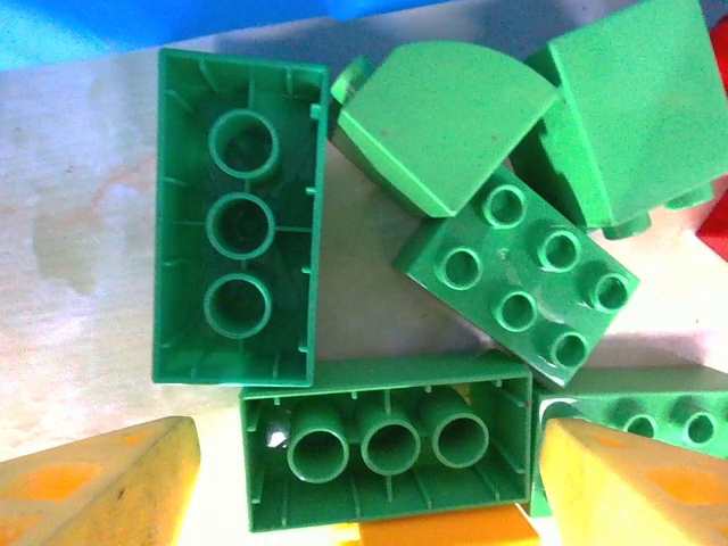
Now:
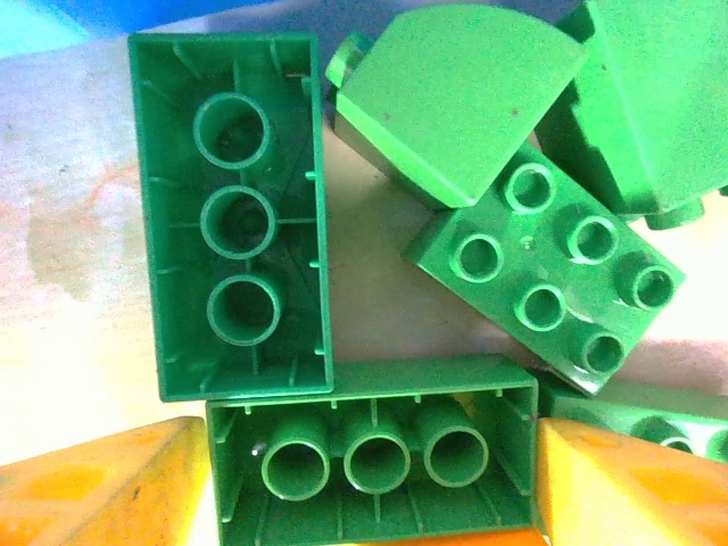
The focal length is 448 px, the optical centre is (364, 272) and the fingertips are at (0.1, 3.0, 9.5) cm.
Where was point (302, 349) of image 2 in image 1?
[284, 345]
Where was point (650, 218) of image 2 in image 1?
[606, 230]
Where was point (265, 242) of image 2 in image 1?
[264, 246]
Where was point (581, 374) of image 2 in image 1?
[552, 369]
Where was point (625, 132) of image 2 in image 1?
[585, 158]
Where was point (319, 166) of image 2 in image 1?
[319, 183]
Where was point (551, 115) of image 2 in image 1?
[523, 142]
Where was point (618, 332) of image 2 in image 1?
[582, 332]
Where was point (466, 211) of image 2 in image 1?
[450, 225]
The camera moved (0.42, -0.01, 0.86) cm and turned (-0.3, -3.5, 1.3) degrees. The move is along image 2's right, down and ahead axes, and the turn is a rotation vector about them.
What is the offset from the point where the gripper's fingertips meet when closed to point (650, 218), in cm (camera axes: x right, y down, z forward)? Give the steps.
Same point in image 1: (606, 230)
Lens distortion: small
Without the rotation = (606, 230) rotated by (0.3, 3.5, -1.3) degrees = (642, 220)
Parallax in x = 642 − 650 = -8 px, too small to triangulate
Depth by eye ≈ 8.8 cm
Right of the camera = (x − centre x) × depth ÷ focal length = (650 − 364) × 8.8 ÷ 448 = 5.6 cm
Down from the camera = (y − centre y) × depth ÷ focal length = (218 − 272) × 8.8 ÷ 448 = -1.1 cm
Offset = (right, down, depth) − fingertips = (5.6, -1.1, 8.8) − (0.1, 3.0, 9.5) = (5.5, -4.1, -0.7) cm
If I closed now, would that point be between the fingertips? no
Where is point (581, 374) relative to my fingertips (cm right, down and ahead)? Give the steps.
Same point in image 1: (552, 369)
Lens distortion: small
Without the rotation = (552, 369) rotated by (0.3, 3.5, -1.3) degrees = (587, 365)
Parallax in y = 365 − 374 = -9 px, too small to triangulate
Depth by eye ≈ 9.3 cm
Right of the camera = (x − centre x) × depth ÷ focal length = (581 − 364) × 9.3 ÷ 448 = 4.5 cm
Down from the camera = (y − centre y) × depth ÷ focal length = (374 − 272) × 9.3 ÷ 448 = 2.1 cm
Offset = (right, down, depth) − fingertips = (4.5, 2.1, 9.3) − (0.1, 3.0, 9.5) = (4.4, -0.9, -0.2) cm
If I closed now, would that point be between the fingertips? maybe
